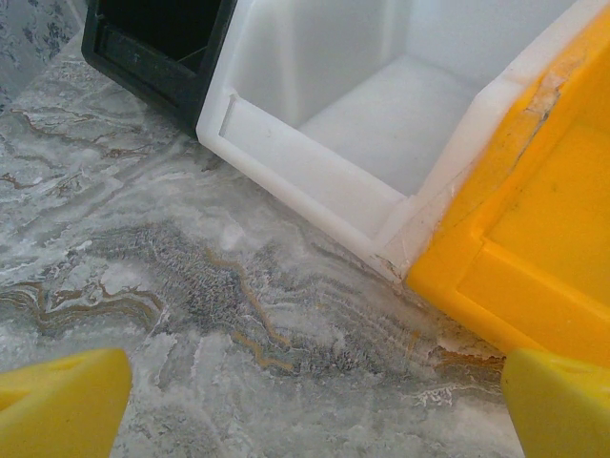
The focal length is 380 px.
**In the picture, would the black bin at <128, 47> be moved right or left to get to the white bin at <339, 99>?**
Right.

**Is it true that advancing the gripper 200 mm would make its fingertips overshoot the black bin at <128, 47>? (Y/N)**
Y.

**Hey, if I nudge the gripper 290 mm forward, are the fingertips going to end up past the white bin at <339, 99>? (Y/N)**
Y.

